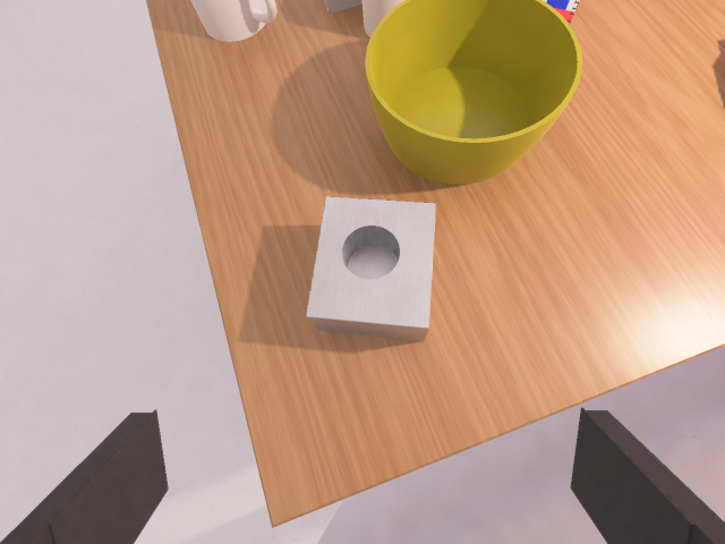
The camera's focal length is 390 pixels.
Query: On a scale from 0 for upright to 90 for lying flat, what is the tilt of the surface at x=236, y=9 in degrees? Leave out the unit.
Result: 0
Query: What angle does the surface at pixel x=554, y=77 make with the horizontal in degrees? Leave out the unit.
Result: 81
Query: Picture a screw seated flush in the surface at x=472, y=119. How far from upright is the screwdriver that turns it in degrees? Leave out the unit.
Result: 0
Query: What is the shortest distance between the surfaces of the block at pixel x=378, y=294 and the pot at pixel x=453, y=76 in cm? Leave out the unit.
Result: 4.0
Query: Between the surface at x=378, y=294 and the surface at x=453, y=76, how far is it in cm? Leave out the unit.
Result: 26.3
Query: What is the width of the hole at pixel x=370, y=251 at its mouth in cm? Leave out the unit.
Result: 4.4
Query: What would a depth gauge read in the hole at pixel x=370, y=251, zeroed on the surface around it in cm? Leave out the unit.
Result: 3.6
